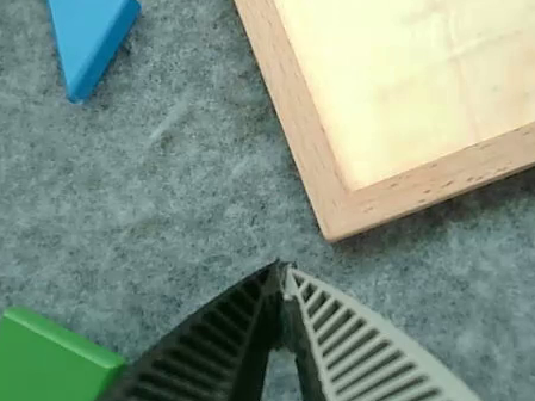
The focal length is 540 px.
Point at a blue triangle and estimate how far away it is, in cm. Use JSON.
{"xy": [85, 19], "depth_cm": 15.0}
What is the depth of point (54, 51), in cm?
16.0
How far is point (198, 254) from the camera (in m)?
0.143
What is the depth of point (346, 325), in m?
0.102
